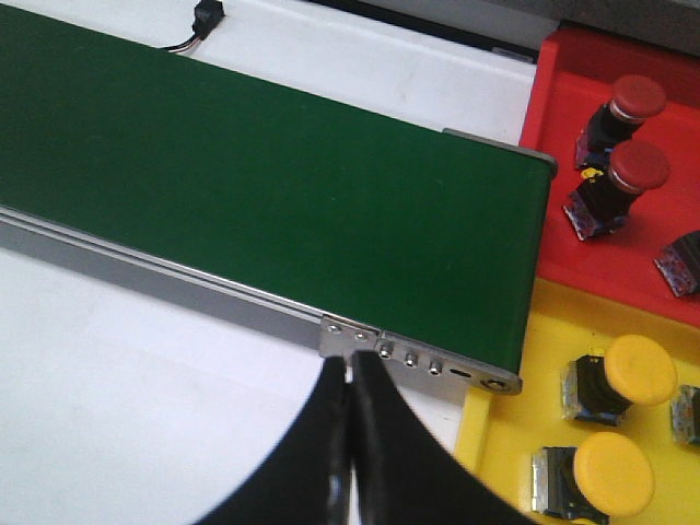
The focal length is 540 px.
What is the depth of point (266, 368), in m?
0.35
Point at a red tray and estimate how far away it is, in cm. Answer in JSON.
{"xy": [582, 60], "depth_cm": 47.8}
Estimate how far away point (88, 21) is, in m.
0.49
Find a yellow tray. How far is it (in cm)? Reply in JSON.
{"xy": [574, 323], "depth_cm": 37.4}
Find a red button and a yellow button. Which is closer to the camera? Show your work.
Red button: pixel (638, 95), depth: about 37.8 cm
Yellow button: pixel (614, 475), depth: about 25.9 cm
Comparison: 25.9 < 37.8
Closer: yellow button
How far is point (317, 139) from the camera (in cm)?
35.5
